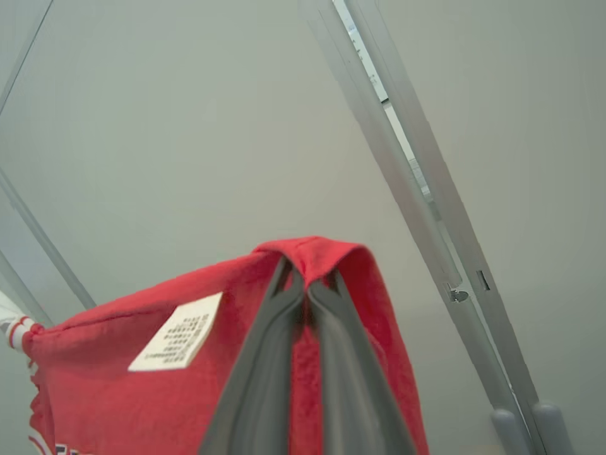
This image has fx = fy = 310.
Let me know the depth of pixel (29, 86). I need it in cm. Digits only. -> 64.6
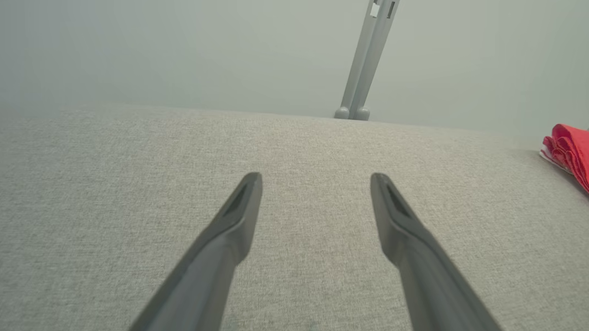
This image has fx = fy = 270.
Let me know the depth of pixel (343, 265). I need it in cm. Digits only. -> 19.4
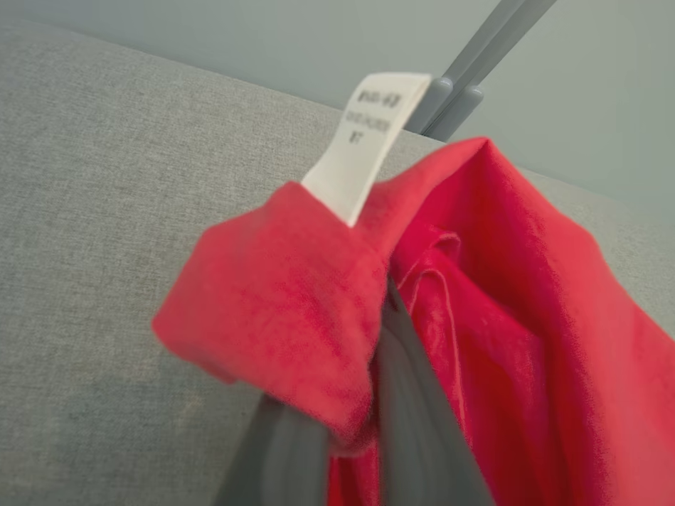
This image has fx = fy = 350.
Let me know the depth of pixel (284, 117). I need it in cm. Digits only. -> 23.5
